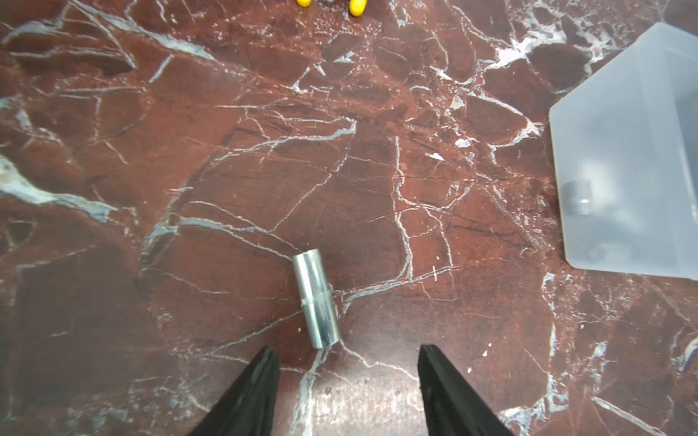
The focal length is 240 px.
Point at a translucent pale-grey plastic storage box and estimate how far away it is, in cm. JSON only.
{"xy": [624, 123], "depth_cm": 16.0}
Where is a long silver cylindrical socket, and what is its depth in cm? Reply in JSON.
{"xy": [313, 286], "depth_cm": 13.1}
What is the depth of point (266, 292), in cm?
13.9
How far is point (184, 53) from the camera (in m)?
0.152
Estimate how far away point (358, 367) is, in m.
0.143
